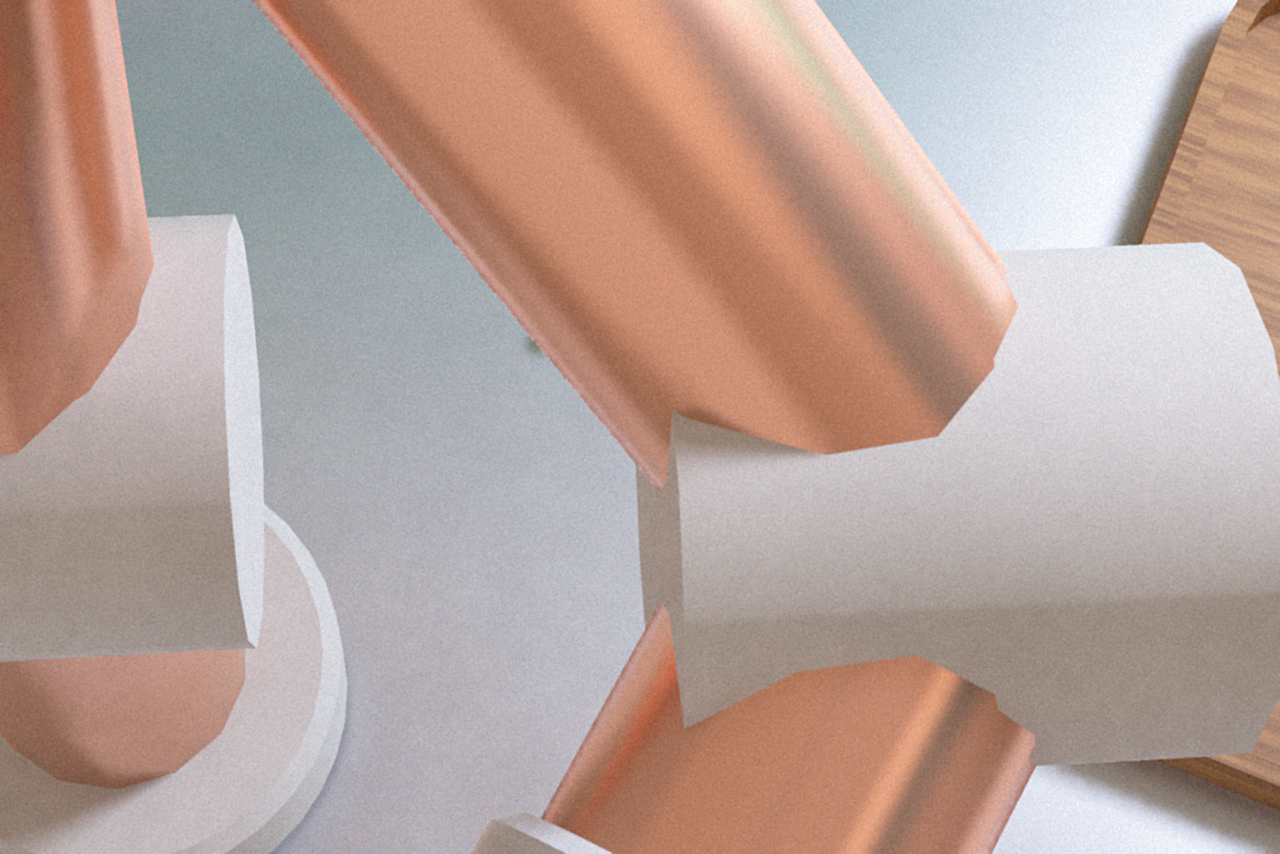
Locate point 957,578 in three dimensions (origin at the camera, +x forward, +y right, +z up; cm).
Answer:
(34.3, 4.4, -2.1)

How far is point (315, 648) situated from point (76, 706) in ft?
0.290

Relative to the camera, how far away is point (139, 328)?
421mm

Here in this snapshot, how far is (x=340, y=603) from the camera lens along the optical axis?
62.8 centimetres

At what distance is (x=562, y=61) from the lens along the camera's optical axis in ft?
1.044

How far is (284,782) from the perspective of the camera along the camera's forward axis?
576 millimetres

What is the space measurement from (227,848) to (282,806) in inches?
0.62

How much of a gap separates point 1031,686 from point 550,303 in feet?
0.283

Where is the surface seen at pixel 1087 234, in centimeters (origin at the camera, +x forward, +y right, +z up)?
(67.7, 12.1, 5.2)

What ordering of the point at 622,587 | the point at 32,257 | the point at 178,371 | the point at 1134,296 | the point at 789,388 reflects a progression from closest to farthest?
the point at 789,388 < the point at 1134,296 < the point at 32,257 < the point at 178,371 < the point at 622,587

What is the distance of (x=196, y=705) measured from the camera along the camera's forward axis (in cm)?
54.8

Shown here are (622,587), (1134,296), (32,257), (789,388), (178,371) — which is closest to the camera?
(789,388)

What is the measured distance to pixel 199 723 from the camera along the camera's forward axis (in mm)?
560

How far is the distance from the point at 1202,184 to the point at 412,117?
1.311 ft

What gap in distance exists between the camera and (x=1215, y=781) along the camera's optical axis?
0.621 meters

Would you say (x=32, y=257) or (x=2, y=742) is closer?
(x=32, y=257)

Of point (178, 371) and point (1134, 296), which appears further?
point (178, 371)

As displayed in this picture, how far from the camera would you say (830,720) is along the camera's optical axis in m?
0.345

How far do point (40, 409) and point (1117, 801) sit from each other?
315 mm

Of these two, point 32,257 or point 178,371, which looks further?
point 178,371

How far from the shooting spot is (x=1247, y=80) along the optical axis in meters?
0.694

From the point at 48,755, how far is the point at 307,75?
0.218 metres

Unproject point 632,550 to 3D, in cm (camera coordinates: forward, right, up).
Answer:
(63.7, -0.2, -3.1)
